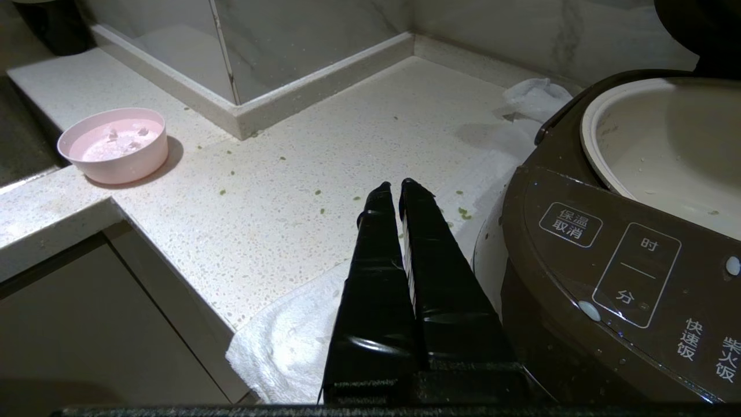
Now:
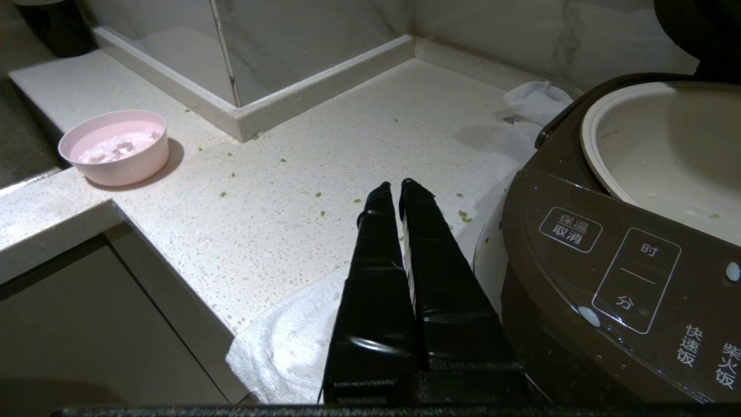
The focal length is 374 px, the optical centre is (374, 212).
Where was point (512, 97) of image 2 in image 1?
[512, 94]
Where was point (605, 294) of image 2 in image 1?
[605, 289]
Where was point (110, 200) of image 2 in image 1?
[109, 198]
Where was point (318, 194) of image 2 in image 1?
[318, 192]
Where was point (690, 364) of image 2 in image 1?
[690, 357]
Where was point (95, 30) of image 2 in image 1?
[93, 28]
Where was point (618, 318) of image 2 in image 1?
[618, 313]
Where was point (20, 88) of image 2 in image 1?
[19, 86]
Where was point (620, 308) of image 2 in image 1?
[620, 303]
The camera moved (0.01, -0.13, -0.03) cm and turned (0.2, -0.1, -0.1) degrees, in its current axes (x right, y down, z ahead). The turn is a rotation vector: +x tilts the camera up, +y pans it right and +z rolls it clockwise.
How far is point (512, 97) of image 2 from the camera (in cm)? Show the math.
Match in image 1: (512, 94)
Lens distortion: small
Corrected for the turn = (512, 94) rotated by (-0.2, 0.1, 0.1) degrees = (513, 96)
Parallax in x = 513 − 512 = 1 px, too small to triangulate
Depth ≈ 54.6 cm
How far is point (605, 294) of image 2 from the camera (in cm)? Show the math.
Match in image 1: (605, 289)
Lens distortion: small
Corrected for the turn = (605, 289) rotated by (-0.2, 0.1, 0.1) degrees = (606, 291)
Parallax in y = 291 − 294 = -3 px, too small to triangulate
Depth ≈ 13.6 cm
